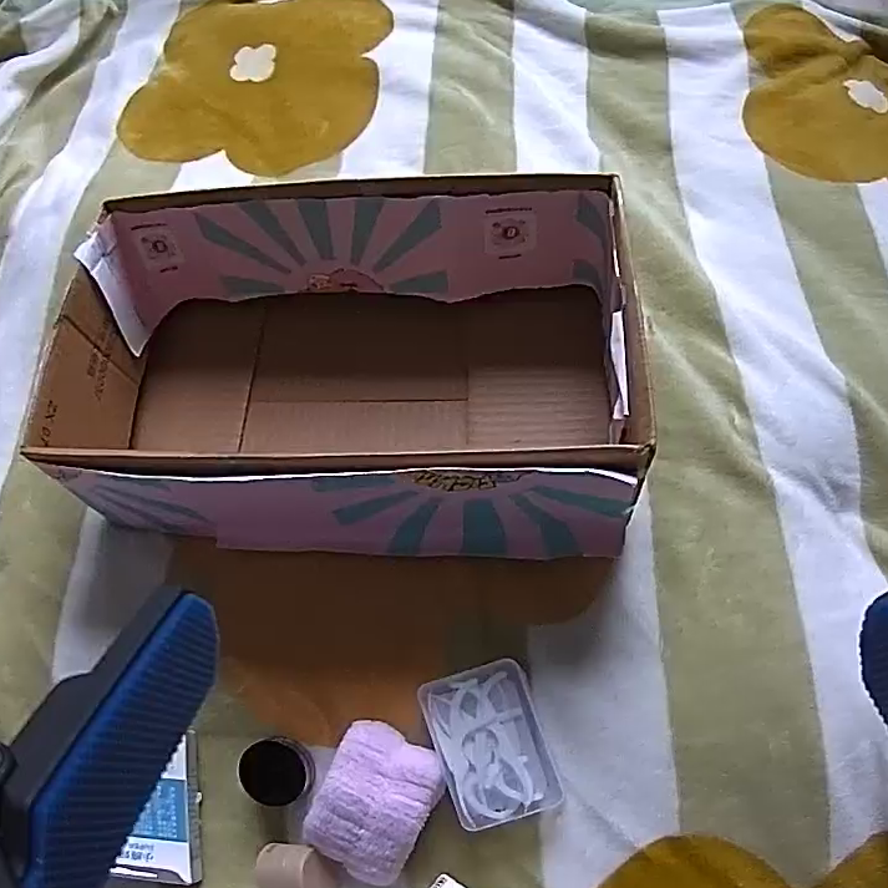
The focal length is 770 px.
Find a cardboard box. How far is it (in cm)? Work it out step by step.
Location: (399, 364)
Endpoints: (337, 179), (337, 551)
Size in the image = 551 - 179 = 372 px
Physical size ~ 18.4 cm
Depth = focal length * physical size / size in the image = 770 * 18.4 / 372 = 38.1 cm
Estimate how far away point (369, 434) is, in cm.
39.4
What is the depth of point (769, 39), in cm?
57.8
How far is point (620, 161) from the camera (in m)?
0.52
